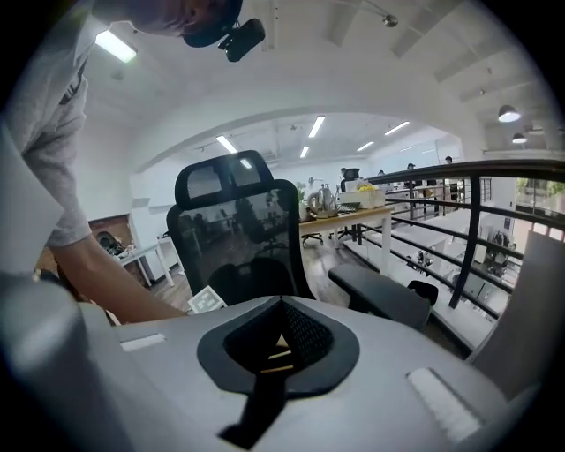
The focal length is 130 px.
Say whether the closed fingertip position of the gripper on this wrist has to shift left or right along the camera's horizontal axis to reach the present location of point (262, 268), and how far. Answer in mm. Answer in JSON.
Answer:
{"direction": "left", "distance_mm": 72}

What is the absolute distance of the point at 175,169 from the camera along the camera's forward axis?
9.196 ft

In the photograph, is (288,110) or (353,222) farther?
(288,110)

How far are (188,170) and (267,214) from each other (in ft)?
1.111

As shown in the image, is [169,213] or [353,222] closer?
[169,213]

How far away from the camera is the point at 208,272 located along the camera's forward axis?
0.455 meters

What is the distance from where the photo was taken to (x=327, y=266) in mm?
1703

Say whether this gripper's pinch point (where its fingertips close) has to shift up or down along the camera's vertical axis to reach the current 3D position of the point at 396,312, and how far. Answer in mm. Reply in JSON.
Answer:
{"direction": "down", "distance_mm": 79}

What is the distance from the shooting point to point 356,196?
967mm

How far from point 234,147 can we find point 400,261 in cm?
472.2

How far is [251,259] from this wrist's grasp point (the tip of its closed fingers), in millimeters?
399

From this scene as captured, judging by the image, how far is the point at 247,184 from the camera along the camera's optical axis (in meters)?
0.471

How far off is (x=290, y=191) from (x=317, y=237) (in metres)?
2.425

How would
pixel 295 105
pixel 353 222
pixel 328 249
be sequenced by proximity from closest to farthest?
pixel 353 222, pixel 295 105, pixel 328 249

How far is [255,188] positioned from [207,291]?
36.8cm

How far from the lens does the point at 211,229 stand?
462 millimetres

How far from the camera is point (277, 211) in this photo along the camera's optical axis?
497 mm

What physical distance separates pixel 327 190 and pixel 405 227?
2176mm

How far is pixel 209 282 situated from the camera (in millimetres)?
455

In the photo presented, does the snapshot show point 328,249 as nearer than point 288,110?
No

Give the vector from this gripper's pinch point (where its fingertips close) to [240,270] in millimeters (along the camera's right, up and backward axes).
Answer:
(-155, -106, -370)

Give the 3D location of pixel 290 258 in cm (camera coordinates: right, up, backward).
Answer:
(2.4, -11.3, -49.6)

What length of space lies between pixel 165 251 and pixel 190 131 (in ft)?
7.878

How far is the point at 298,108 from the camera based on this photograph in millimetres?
1458

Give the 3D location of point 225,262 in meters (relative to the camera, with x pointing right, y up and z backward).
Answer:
(-0.217, -0.128, -0.469)

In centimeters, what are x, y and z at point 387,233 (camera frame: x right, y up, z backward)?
(81.8, -4.0, -89.5)

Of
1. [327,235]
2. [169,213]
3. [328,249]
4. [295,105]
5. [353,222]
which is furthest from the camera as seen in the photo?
[327,235]
